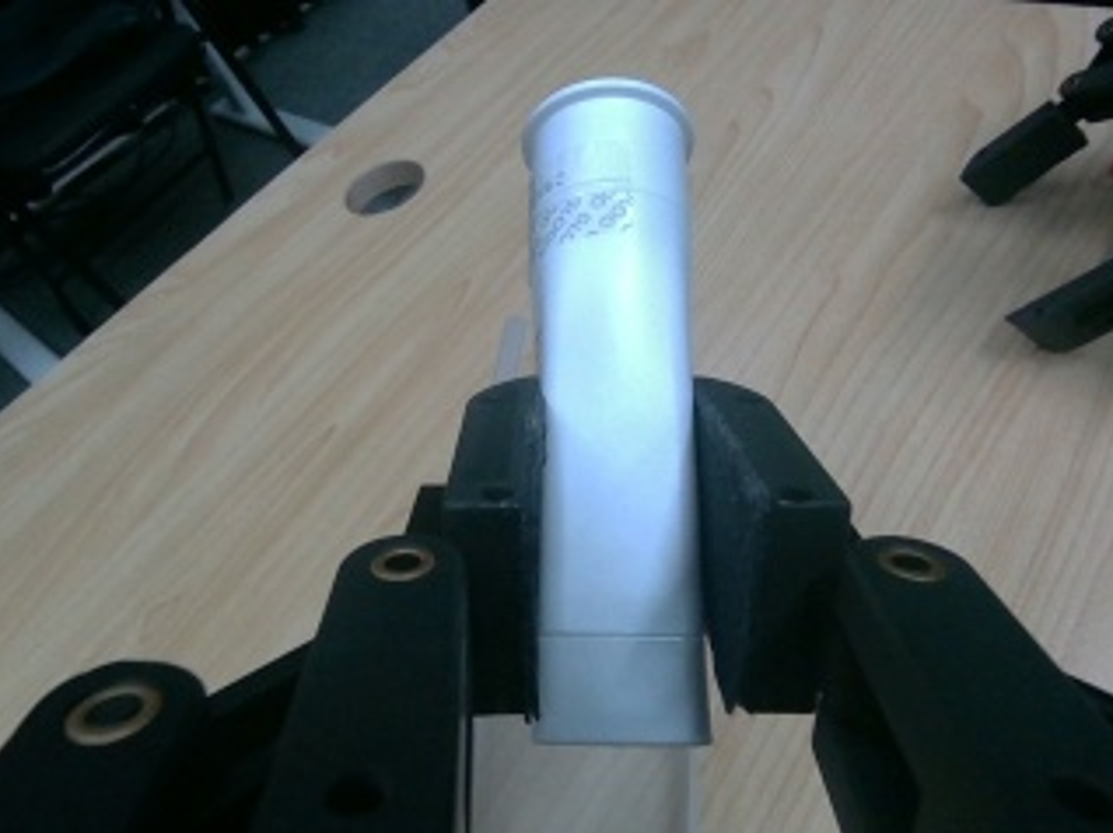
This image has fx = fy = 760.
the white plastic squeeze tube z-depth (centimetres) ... 9
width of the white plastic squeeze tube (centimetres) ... 2
